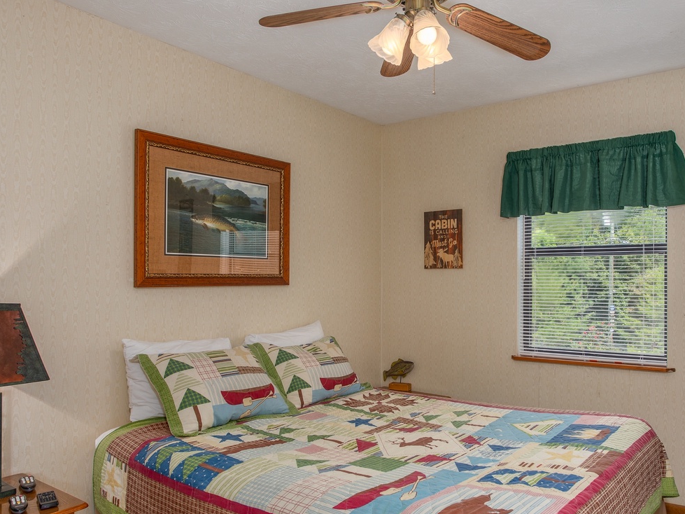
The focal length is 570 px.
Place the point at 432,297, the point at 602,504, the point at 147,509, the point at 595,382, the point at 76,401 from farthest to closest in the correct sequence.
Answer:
1. the point at 432,297
2. the point at 595,382
3. the point at 76,401
4. the point at 147,509
5. the point at 602,504

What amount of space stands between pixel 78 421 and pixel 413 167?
2.80m

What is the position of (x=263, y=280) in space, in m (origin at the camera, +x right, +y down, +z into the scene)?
(-0.47, 0.15, 3.59)

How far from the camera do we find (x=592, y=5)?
8.26 ft

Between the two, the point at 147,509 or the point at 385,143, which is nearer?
the point at 147,509

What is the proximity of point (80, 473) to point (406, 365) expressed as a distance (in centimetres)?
223

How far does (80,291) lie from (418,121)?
2641mm

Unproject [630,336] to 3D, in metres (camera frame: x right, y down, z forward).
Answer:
(1.78, 0.49, 3.28)

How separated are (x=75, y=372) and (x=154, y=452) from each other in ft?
2.11

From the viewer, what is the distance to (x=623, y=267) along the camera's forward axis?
334 centimetres

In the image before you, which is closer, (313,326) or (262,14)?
(262,14)

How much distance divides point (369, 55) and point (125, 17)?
1.20m

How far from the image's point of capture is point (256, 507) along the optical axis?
1912 millimetres

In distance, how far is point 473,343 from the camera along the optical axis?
3959mm

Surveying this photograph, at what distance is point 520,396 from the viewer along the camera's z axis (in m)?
3.69

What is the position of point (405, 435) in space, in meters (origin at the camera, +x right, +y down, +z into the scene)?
(0.29, 0.81, 2.50)

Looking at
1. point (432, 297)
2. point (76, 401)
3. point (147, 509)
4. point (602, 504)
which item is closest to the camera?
point (602, 504)

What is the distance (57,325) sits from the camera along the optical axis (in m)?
2.77

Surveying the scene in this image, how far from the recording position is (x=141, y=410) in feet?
9.36

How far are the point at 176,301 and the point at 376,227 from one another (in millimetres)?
1813

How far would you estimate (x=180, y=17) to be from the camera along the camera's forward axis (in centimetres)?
291

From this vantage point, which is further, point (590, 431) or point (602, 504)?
point (590, 431)

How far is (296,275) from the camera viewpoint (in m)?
3.85
